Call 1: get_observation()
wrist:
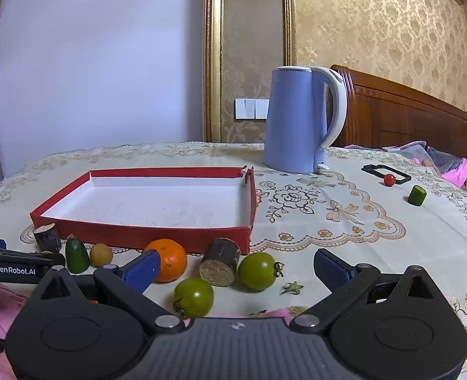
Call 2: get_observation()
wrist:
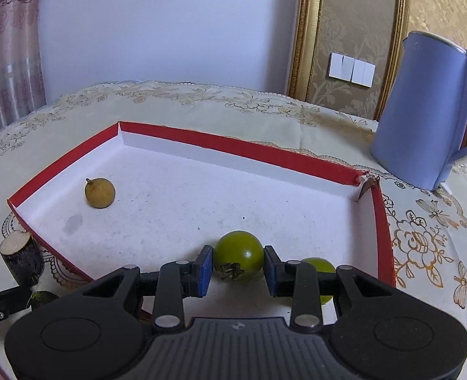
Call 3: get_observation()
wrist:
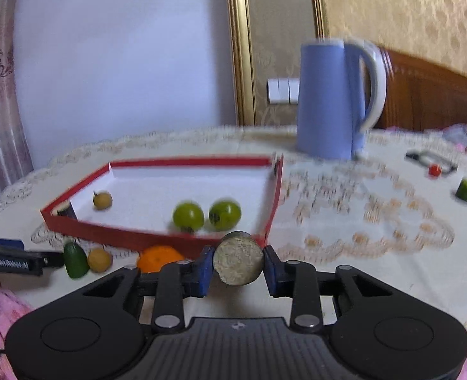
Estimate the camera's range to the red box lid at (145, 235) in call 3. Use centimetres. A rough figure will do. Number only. 21
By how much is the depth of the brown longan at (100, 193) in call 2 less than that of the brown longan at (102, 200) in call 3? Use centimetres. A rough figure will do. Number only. 11
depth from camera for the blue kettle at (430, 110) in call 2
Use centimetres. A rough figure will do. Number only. 22
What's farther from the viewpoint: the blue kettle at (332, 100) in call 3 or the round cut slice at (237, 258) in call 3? blue kettle
